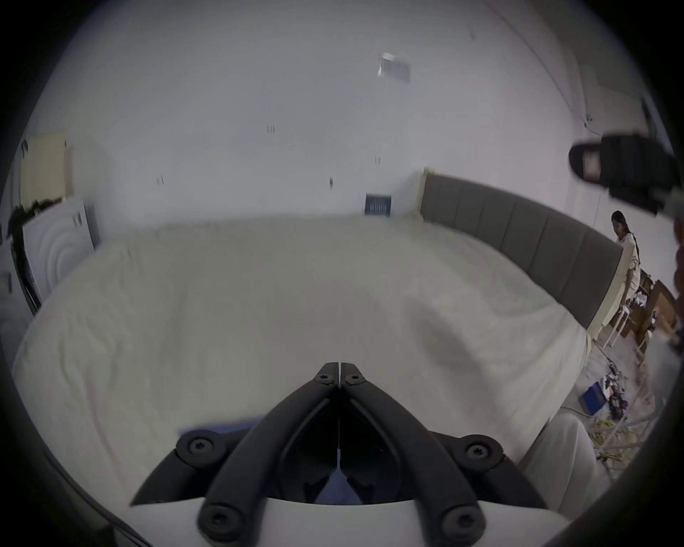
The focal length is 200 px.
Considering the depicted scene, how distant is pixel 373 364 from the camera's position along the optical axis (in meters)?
0.31

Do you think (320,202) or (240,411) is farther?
(320,202)

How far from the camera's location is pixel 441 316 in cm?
41.5

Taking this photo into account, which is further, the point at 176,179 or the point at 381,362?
the point at 176,179

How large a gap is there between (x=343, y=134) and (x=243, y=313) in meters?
1.04

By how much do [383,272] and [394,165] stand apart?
0.89 meters

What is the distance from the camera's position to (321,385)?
0.276 ft

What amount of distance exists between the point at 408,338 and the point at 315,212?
938 millimetres

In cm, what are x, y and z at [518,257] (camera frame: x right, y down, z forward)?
(69.0, -6.7, 59.6)

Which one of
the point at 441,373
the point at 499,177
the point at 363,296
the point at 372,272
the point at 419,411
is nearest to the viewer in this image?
the point at 419,411

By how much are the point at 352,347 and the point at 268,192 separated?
37.39 inches

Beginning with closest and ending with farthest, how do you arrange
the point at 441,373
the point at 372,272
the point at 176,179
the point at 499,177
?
the point at 441,373, the point at 372,272, the point at 176,179, the point at 499,177

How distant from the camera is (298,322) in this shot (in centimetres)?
37.2

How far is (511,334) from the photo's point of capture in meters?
0.36

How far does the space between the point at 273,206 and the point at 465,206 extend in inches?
39.22

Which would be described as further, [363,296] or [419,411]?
[363,296]

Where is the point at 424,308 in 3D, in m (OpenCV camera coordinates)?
(0.188, 0.078, 0.436)

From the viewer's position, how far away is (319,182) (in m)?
1.04

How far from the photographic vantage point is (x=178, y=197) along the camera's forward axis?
0.81 metres

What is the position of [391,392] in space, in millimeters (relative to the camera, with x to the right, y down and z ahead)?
(73, 176, 265)

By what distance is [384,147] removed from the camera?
3.404 ft

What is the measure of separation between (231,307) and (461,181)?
1.11 meters

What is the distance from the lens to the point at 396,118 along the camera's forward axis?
95.4 cm
